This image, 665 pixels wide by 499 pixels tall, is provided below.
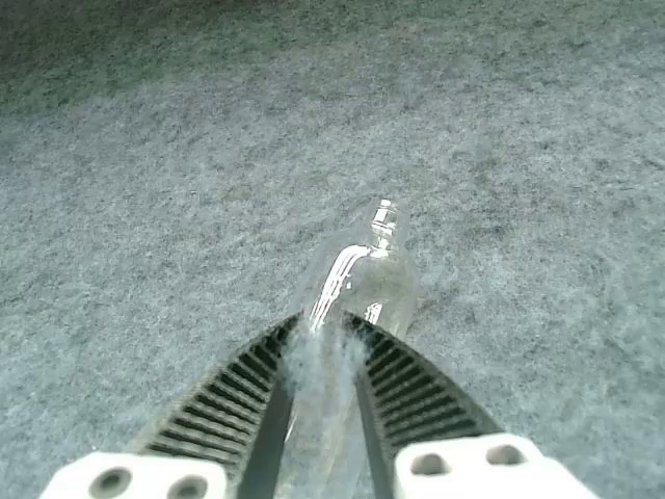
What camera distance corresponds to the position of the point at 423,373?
0.341 feet

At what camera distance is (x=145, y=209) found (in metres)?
0.239

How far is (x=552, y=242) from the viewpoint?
194 millimetres

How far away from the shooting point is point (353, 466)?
0.151 metres

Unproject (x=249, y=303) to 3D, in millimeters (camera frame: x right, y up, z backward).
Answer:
(-35, -24, -202)

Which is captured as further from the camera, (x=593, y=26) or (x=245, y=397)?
(x=593, y=26)

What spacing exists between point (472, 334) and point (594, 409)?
0.152 ft

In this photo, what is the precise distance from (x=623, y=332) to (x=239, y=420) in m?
0.146

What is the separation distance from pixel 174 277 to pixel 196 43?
0.171m

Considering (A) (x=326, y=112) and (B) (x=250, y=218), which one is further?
(A) (x=326, y=112)

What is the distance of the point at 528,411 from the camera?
163mm

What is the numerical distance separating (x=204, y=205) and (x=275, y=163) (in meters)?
0.042

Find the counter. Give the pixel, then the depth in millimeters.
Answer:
(156, 157), 257 millimeters

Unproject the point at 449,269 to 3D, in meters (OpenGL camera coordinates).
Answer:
(0.049, -0.009, -0.195)

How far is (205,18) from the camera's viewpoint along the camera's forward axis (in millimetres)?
316

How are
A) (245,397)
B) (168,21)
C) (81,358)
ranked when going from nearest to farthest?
(245,397) < (81,358) < (168,21)

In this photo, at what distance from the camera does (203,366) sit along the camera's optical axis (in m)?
0.190

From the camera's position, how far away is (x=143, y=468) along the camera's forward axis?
0.075 m
